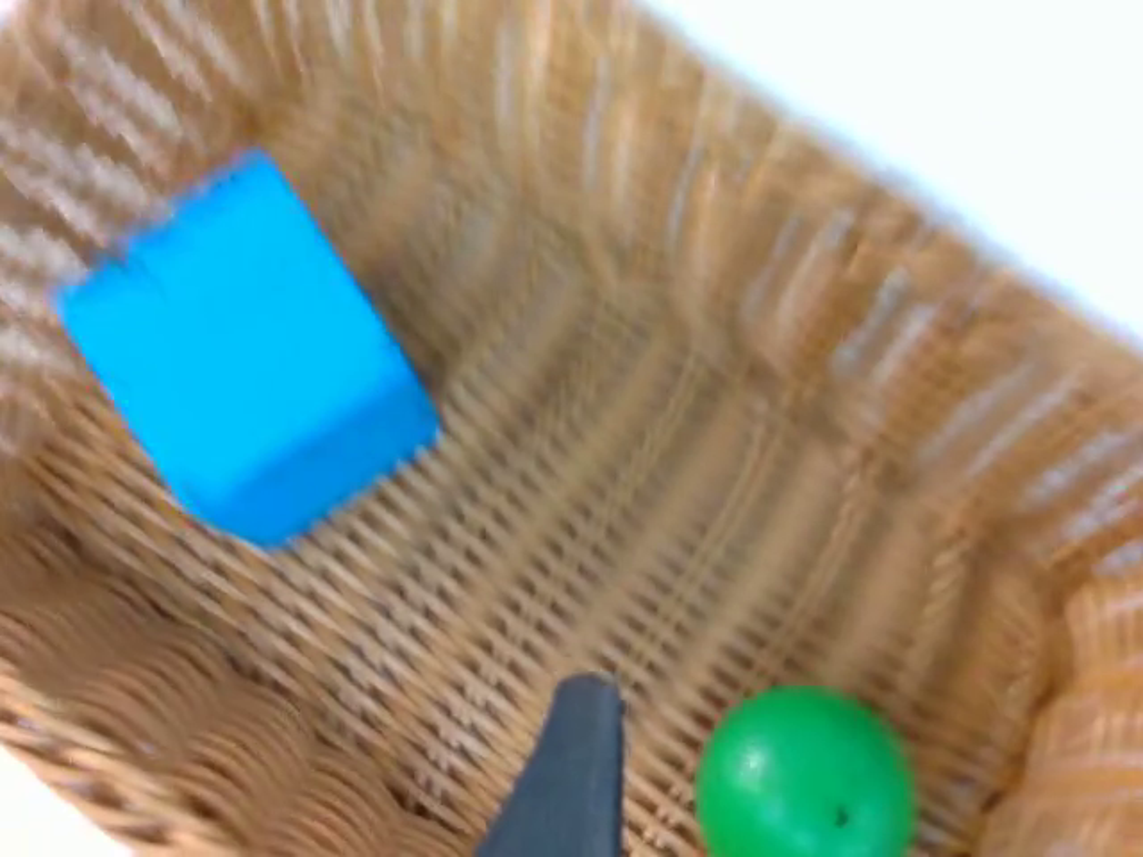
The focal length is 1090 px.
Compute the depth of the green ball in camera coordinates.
About 21.9 cm.
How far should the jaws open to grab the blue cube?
About 5.1 cm.
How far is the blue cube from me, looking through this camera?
About 21.3 cm.
